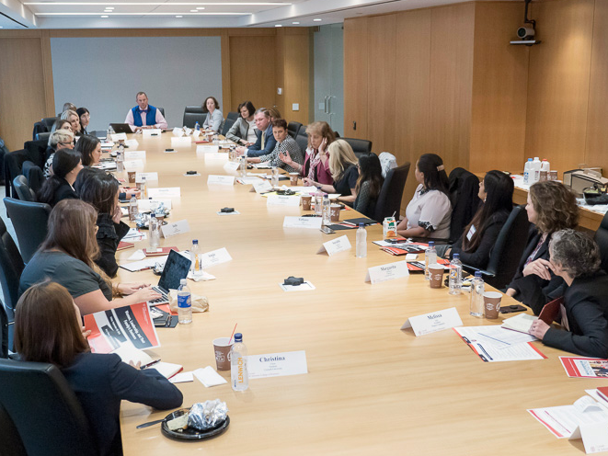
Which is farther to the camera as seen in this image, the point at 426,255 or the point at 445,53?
the point at 445,53

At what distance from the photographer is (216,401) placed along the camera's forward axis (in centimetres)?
231

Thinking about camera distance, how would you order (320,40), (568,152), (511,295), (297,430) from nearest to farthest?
(297,430)
(511,295)
(568,152)
(320,40)

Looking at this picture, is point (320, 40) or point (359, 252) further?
point (320, 40)

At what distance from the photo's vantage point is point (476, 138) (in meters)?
7.47

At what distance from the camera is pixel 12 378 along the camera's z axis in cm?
216

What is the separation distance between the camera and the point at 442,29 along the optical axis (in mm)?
7871

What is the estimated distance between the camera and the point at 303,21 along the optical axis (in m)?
12.3

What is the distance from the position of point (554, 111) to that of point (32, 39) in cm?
1183

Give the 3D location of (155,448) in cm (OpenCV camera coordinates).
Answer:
(-46, 69, 215)

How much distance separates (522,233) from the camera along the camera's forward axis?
436cm

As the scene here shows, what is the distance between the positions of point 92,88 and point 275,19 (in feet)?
18.6

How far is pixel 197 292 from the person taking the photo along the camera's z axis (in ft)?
11.9

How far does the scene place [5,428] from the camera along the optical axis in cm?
218

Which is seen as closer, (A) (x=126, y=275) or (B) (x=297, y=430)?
(B) (x=297, y=430)

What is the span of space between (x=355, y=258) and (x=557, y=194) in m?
1.24

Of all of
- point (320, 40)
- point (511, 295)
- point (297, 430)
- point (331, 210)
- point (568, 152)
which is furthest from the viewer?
point (320, 40)

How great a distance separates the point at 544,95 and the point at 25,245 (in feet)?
17.3

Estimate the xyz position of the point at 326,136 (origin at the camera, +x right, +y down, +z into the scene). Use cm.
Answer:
(23, -93, 703)

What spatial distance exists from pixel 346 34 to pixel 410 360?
27.0ft

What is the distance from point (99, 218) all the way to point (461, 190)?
2.61 metres

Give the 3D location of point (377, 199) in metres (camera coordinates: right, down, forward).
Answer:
(0.66, -0.26, 6.18)

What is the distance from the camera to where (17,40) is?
48.2 ft
